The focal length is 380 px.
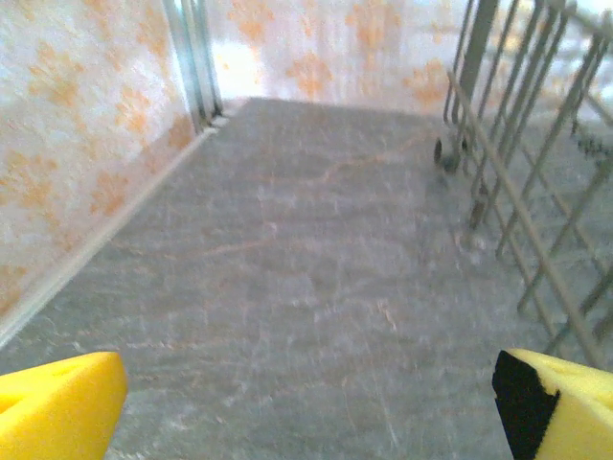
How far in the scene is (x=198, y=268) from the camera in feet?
0.903

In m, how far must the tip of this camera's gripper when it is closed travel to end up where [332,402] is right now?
0.121

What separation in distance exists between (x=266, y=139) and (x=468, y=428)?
328 millimetres

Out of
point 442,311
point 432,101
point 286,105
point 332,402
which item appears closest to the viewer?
point 332,402

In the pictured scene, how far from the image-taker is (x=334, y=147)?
0.398 m

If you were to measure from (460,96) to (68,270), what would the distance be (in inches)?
12.76

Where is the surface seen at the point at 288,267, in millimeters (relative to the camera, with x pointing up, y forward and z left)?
(-27, 273, 9)

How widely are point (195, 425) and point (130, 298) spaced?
0.104 m

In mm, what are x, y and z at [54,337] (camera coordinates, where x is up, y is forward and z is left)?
(-67, 235, 156)

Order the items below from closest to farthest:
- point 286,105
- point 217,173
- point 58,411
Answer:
point 58,411, point 217,173, point 286,105

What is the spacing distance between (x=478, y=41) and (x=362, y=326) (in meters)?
0.212

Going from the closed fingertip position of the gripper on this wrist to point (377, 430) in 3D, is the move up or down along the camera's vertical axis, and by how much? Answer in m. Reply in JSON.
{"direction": "down", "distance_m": 0.066}

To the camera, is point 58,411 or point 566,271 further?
point 566,271

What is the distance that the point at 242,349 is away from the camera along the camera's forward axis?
8.87 inches

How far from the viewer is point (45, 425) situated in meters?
0.069

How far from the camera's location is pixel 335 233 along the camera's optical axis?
0.298 m

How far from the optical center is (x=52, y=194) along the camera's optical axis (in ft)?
1.094

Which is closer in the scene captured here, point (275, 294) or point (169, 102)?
point (275, 294)

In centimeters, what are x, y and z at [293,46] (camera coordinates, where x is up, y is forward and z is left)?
(22.1, 44.9, 1.0)

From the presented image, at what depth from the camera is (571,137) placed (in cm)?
39.8

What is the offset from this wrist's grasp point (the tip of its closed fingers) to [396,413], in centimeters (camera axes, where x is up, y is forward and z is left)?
(-6.0, 10.1, -4.8)

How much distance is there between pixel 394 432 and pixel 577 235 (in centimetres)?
21.5

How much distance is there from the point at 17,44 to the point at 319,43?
29.3 cm

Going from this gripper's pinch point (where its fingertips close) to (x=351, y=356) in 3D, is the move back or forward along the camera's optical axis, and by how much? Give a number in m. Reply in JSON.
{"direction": "forward", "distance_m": 0.126}

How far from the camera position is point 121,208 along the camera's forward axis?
1.354 ft

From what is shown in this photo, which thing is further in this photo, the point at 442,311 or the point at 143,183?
the point at 143,183

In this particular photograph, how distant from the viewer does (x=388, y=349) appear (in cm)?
22.2
